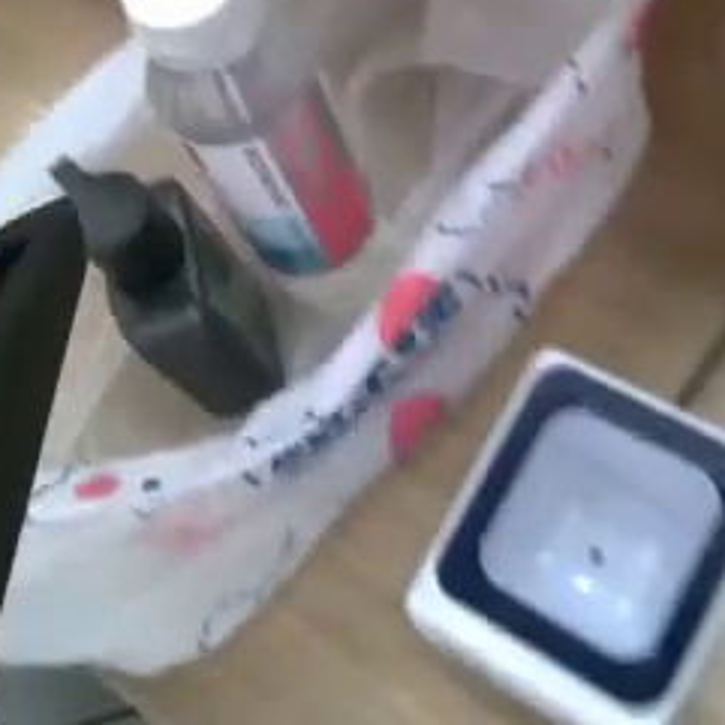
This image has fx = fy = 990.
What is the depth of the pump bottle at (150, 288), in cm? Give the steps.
Physical span ≈ 4.8 cm
Edges: (115, 317), (214, 238)
Span in pixels = √((214 - 115)² + (317 - 238)²) = 127 px
Depth = focal length · physical span / span in pixels = 990 · 4.8 / 127 = 37.4 cm
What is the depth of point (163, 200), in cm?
36.6
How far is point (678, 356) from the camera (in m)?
0.389
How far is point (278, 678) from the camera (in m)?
0.358
